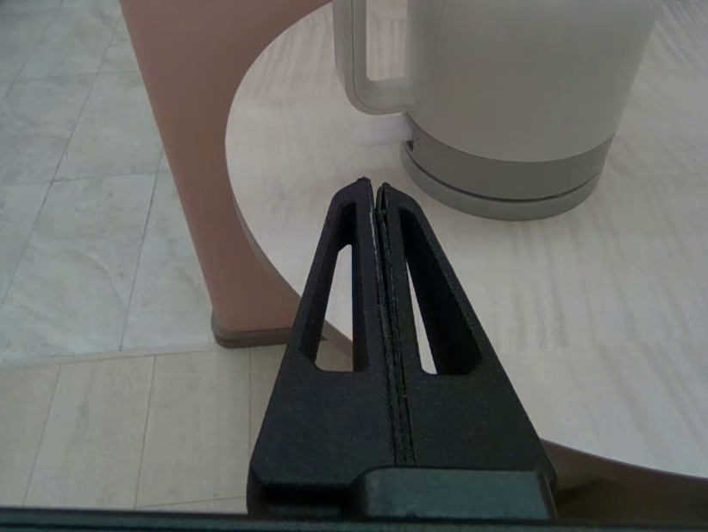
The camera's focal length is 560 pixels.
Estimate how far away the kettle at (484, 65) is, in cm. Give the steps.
Physical size ≈ 16.7 cm
Opposite edges: (335, 65), (638, 65)
Apparent size = 638 − 335 = 303 px
Distance = focal length × physical size / apparent size = 560 × 16.7 / 303 = 30.9 cm
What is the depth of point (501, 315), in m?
0.310
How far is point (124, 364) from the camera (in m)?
1.128
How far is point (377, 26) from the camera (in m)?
0.550
